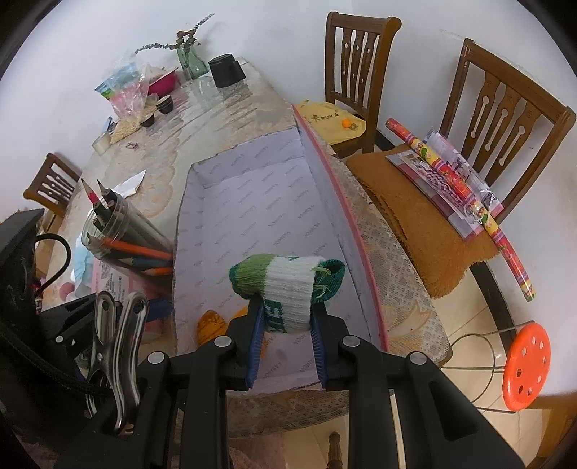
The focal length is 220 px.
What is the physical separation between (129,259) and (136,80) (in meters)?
0.800

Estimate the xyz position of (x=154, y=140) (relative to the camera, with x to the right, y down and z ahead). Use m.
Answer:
(-0.368, -0.279, 0.481)

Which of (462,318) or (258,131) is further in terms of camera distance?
(462,318)

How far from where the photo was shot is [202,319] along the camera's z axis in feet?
0.636

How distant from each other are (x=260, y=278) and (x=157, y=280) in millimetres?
147

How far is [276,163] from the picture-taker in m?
0.310

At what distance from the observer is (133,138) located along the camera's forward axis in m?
0.555

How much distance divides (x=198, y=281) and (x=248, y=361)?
0.182 m

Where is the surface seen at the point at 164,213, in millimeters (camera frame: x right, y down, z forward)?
(-200, -47, 316)

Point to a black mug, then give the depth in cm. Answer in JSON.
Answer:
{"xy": [226, 70], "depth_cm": 52.4}

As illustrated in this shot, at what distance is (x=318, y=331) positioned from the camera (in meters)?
0.088

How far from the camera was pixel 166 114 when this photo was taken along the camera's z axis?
57.4 cm

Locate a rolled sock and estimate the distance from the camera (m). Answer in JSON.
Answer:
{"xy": [286, 289], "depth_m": 0.104}

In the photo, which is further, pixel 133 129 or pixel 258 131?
pixel 133 129

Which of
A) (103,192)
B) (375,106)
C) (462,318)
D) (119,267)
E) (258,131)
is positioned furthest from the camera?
(462,318)

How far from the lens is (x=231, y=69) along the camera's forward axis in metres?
0.527

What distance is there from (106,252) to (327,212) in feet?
0.751

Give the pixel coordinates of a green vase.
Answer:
(191, 61)

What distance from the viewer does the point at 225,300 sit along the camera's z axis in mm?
221

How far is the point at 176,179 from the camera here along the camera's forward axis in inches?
13.96
